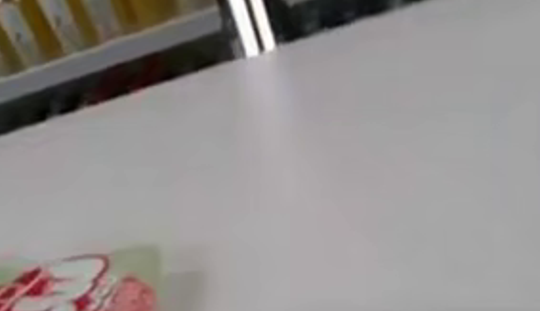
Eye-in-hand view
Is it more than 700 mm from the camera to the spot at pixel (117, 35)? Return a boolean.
true
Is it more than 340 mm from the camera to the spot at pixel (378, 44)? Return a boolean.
true
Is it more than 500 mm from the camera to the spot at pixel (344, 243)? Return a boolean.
false
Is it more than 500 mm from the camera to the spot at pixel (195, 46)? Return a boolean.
true
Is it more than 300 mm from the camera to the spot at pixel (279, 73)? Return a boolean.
true
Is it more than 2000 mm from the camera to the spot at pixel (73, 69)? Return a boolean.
false
